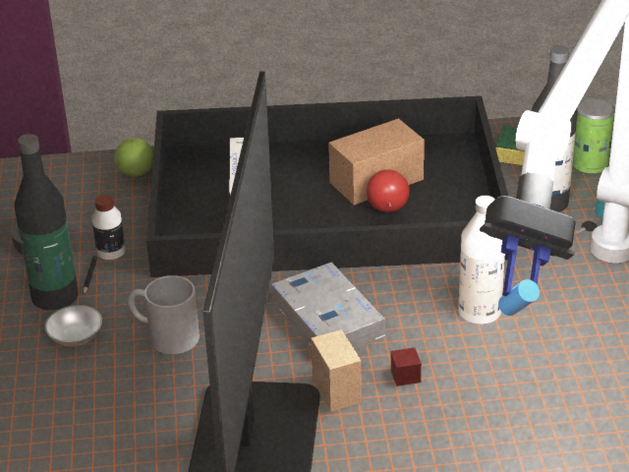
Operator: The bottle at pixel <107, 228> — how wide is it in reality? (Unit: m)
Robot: 0.05
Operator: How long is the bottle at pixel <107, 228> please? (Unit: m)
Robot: 0.11
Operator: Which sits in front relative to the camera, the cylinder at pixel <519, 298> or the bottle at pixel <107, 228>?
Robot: cylinder
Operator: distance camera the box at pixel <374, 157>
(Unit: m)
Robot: 2.47
